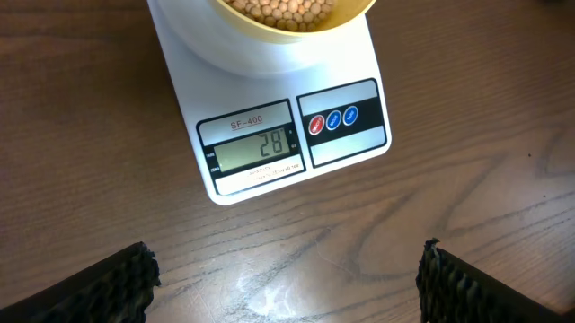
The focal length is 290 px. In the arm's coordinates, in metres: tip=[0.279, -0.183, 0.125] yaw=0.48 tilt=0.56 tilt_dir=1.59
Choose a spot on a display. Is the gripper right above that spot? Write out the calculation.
Display: at (244, 152)
Going straight down, the gripper lands at: (241, 211)
Offset right in the picture ~ -0.001 m
Offset up in the picture ~ 0.044 m
Picture right, in the arm's axes = (cos(yaw), sin(yaw)) = (cos(0.48), sin(0.48)) = (0.887, 0.462)
Picture up, in the arm's axes = (-sin(yaw), cos(yaw)) = (-0.462, 0.887)
Move = offset right * picture right + offset up * picture up = -0.001 * (0.887, 0.462) + 0.044 * (-0.462, 0.887) = (-0.021, 0.039) m
Goal = tip + move = (0.279, -0.183) + (-0.021, 0.039) = (0.258, -0.144) m
Distance to move = sqrt((-0.021)**2 + 0.039**2) = 0.044 m
Lined up (within 0.02 m)? 0.044 >= 0.02, so no
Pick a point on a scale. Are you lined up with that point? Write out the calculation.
Scale: at (282, 101)
Going straight down, the gripper lands at: (241, 211)
Offset right in the picture ~ 0.025 m
Offset up in the picture ~ 0.081 m
Picture right, in the arm's axes = (cos(yaw), sin(yaw)) = (cos(0.48), sin(0.48)) = (0.887, 0.462)
Picture up, in the arm's axes = (-sin(yaw), cos(yaw)) = (-0.462, 0.887)
Move = offset right * picture right + offset up * picture up = 0.025 * (0.887, 0.462) + 0.081 * (-0.462, 0.887) = (-0.015, 0.083) m
Goal = tip + move = (0.279, -0.183) + (-0.015, 0.083) = (0.264, -0.100) m
Distance to move = sqrt((-0.015)**2 + 0.083**2) = 0.084 m
Lined up (within 0.02 m)? 0.084 >= 0.02, so no
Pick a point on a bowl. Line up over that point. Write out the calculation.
Bowl: at (342, 18)
Going straight down, the gripper lands at: (241, 211)
Offset right in the picture ~ 0.046 m
Offset up in the picture ~ 0.118 m
Picture right, in the arm's axes = (cos(yaw), sin(yaw)) = (cos(0.48), sin(0.48)) = (0.887, 0.462)
Picture up, in the arm's axes = (-sin(yaw), cos(yaw)) = (-0.462, 0.887)
Move = offset right * picture right + offset up * picture up = 0.046 * (0.887, 0.462) + 0.118 * (-0.462, 0.887) = (-0.014, 0.126) m
Goal = tip + move = (0.279, -0.183) + (-0.014, 0.126) = (0.265, -0.057) m
Distance to move = sqrt((-0.014)**2 + 0.126**2) = 0.127 m
Already lined up (within 0.02 m)? 0.127 >= 0.02, so no
